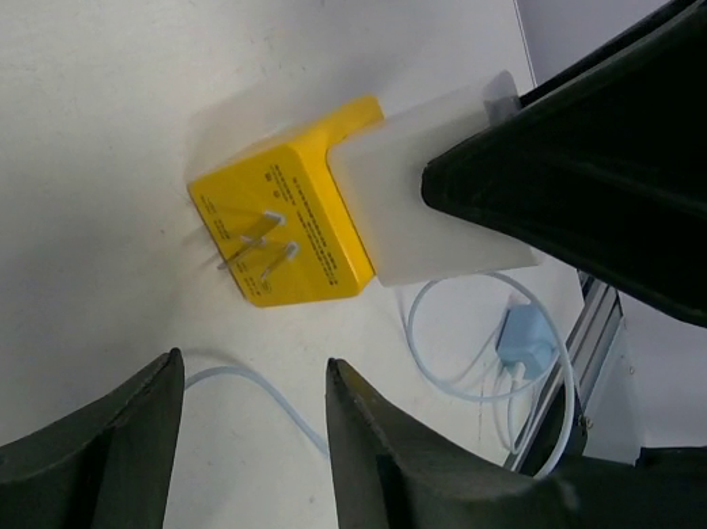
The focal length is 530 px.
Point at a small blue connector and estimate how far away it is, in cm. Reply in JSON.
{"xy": [525, 342], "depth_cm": 38.7}
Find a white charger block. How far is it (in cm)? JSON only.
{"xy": [417, 243], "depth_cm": 17.3}
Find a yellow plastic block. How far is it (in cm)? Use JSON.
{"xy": [272, 209], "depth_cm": 19.0}
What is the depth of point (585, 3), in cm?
47.1
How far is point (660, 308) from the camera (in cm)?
12.1
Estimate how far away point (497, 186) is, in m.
0.139
